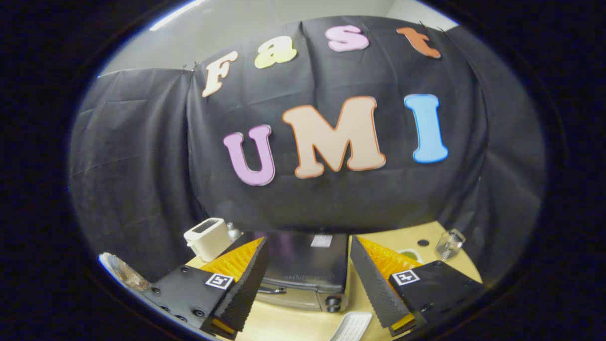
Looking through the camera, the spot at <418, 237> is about 0.477 meters away.
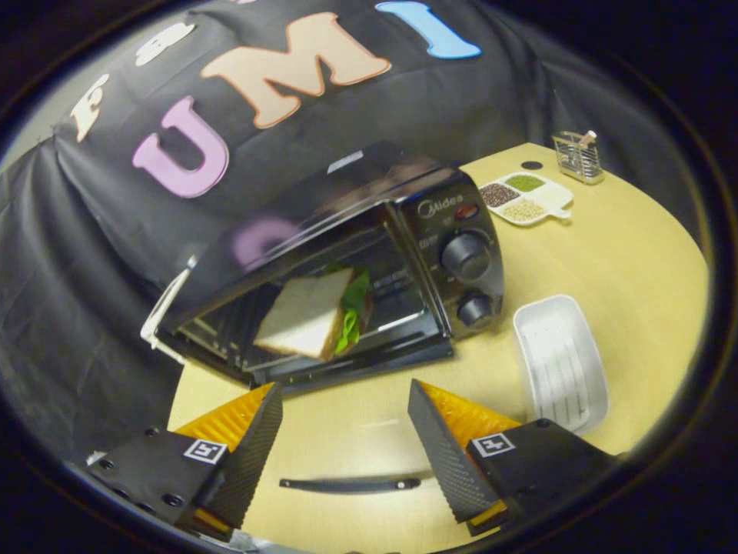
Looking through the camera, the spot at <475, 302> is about 0.194 meters away.
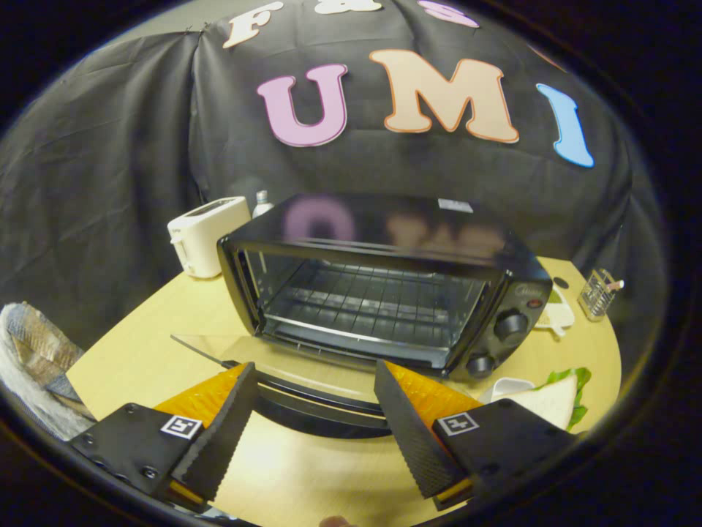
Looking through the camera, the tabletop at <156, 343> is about 0.300 meters away.
